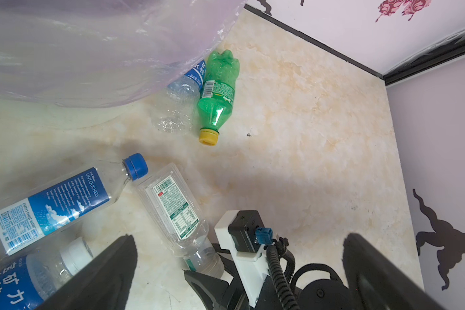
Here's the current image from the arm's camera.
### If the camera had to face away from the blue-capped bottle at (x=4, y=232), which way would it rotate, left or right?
Right.

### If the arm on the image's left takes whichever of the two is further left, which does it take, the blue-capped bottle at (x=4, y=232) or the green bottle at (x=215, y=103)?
The blue-capped bottle.

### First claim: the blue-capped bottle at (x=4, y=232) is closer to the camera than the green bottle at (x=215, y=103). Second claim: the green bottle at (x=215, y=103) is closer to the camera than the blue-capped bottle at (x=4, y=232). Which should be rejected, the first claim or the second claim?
The second claim.

